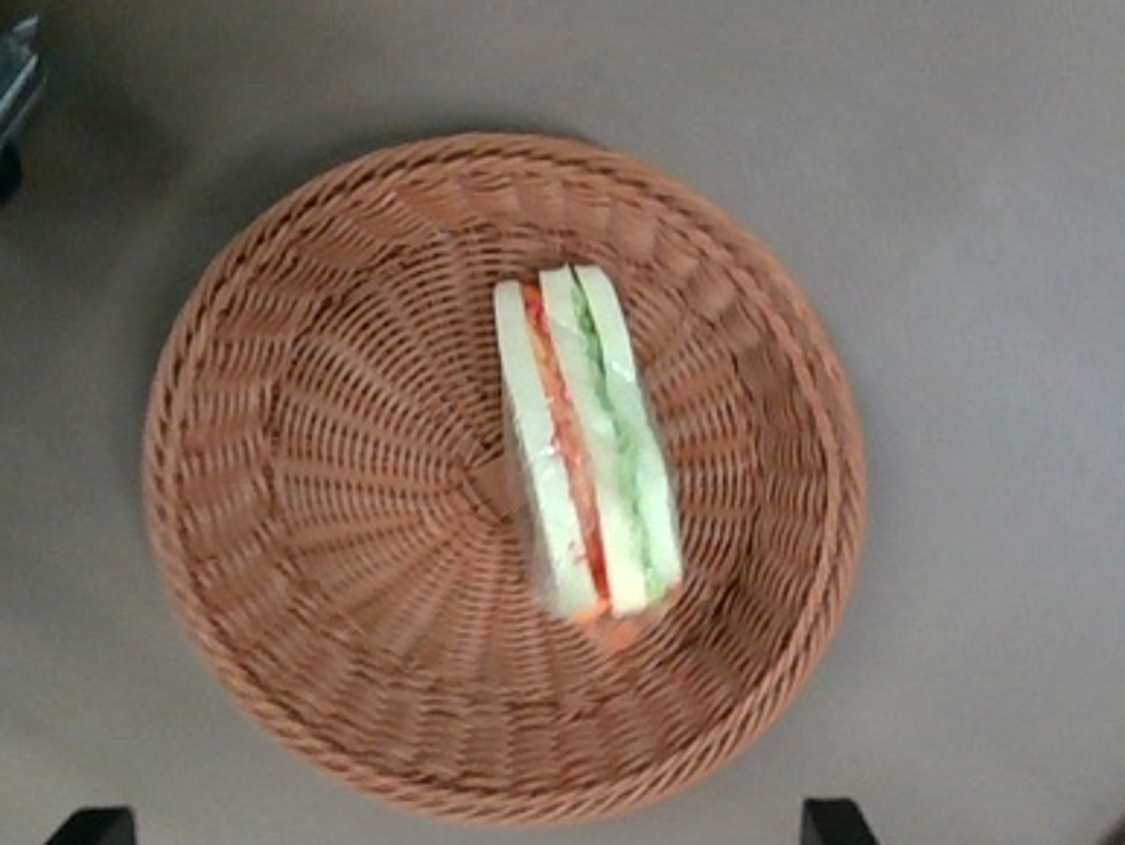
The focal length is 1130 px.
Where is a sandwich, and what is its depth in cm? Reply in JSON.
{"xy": [587, 444], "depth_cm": 41.3}
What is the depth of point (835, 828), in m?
0.136
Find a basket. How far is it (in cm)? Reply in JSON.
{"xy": [298, 572], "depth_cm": 51.5}
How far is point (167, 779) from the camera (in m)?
0.558
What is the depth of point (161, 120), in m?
0.478
